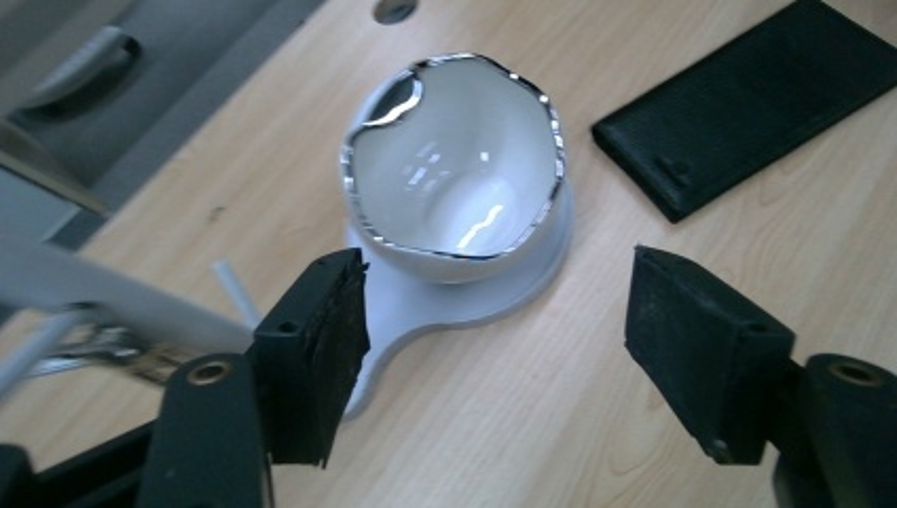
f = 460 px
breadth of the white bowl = 12 centimeters
